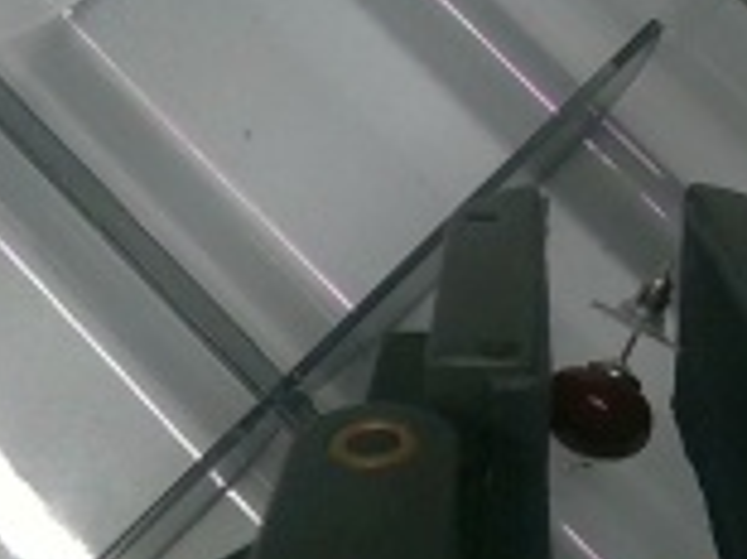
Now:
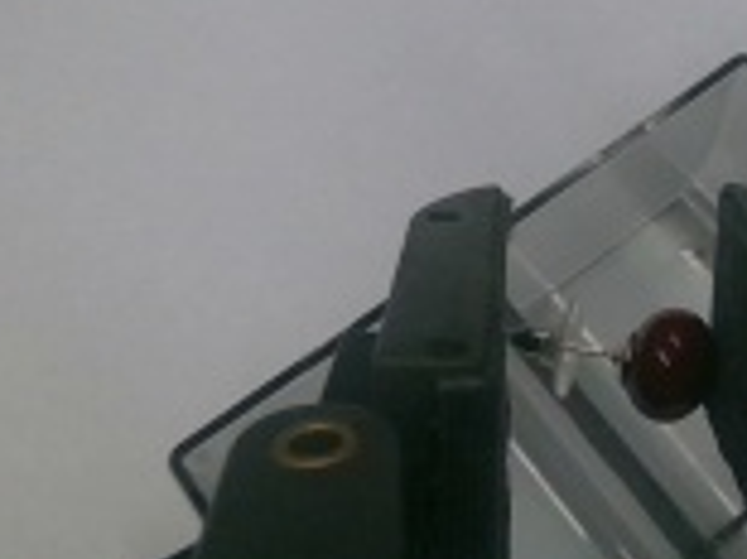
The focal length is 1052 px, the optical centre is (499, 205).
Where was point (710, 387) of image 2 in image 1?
on the gripper
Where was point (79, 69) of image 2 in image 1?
out of view
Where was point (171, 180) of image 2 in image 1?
out of view
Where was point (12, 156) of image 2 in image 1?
out of view
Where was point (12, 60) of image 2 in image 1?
out of view
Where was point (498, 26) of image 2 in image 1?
out of view
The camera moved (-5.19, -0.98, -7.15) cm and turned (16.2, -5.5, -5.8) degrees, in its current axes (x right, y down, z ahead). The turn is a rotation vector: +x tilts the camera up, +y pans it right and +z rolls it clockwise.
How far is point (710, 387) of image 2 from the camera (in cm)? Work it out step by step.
Match in image 1: it moves with the camera, so can't triangulate
Depth by eye ≈ 9.1 cm
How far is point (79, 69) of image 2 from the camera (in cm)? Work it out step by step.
Match in image 1: out of view, so can't triangulate
Depth by eye ≈ 24.8 cm
